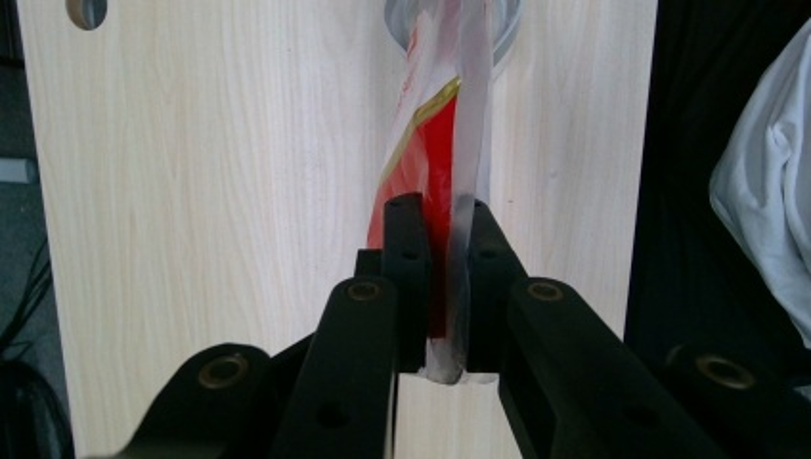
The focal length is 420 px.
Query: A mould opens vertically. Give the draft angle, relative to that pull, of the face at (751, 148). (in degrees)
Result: About 41 degrees
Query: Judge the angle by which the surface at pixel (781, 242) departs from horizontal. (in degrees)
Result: About 17 degrees
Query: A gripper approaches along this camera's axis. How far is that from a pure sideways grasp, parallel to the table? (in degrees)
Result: About 76 degrees
